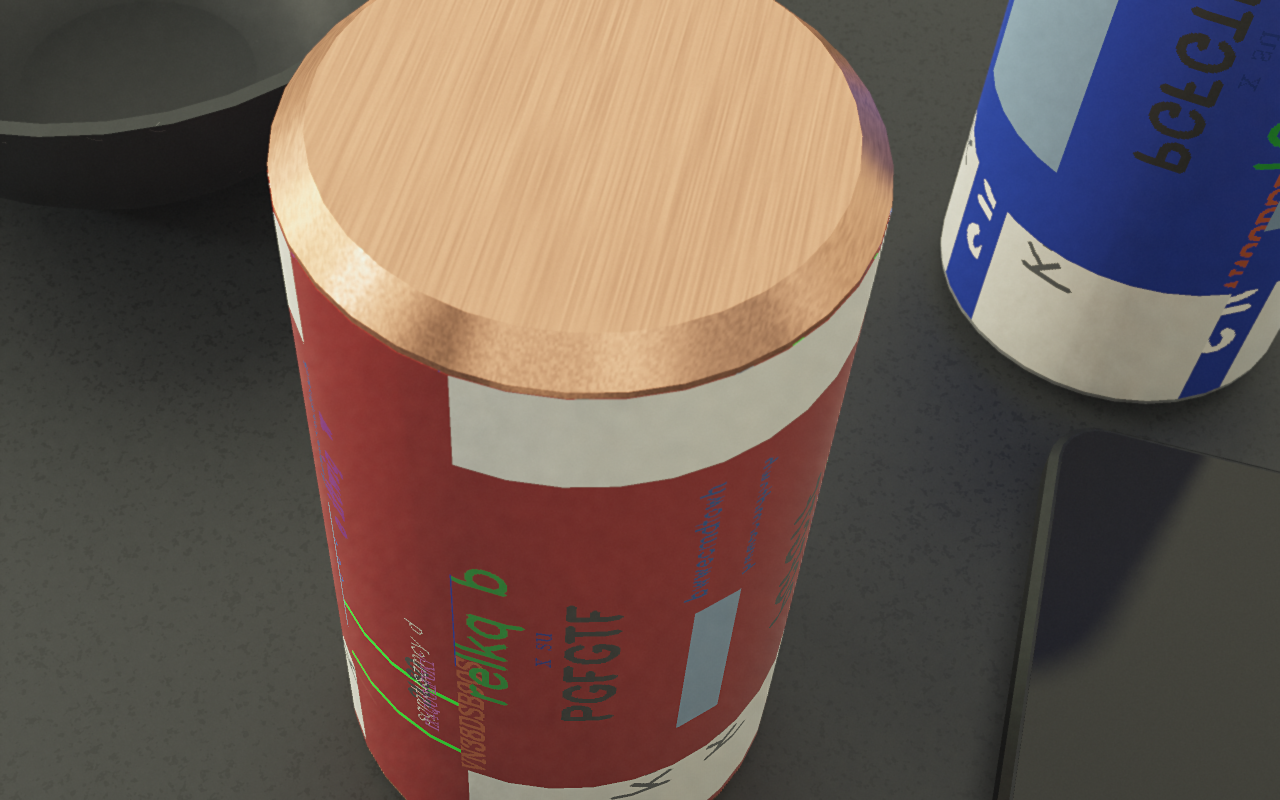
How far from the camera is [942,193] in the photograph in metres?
0.344

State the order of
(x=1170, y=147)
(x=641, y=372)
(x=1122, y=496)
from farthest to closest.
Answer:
(x=1122, y=496)
(x=1170, y=147)
(x=641, y=372)

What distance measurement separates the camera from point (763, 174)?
173 mm

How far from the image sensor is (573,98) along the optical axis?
178 millimetres

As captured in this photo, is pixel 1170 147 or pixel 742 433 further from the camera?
pixel 1170 147

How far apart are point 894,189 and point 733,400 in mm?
188

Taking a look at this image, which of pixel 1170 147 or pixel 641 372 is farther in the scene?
pixel 1170 147

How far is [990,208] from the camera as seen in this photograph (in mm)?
299

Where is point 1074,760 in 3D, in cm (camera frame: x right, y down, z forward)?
(6.7, 5.5, 26.0)

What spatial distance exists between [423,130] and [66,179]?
135 millimetres

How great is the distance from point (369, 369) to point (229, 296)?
0.158 metres

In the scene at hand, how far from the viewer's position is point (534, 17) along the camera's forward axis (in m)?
0.185

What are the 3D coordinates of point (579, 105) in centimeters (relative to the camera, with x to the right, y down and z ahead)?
(-0.6, -3.1, 17.7)

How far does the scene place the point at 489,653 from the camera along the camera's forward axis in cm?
20.2

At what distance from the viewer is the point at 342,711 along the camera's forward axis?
0.875 ft

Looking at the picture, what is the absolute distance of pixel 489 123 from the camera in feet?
0.573

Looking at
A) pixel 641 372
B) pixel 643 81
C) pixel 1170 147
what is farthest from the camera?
pixel 1170 147

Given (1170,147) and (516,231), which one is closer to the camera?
(516,231)

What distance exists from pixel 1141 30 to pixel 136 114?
0.643ft

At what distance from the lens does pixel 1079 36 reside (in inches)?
10.23

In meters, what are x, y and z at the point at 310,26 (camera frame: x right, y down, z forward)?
(-0.069, -0.078, 0.352)

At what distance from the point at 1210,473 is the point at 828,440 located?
0.124m

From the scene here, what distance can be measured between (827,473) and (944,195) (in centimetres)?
7.6
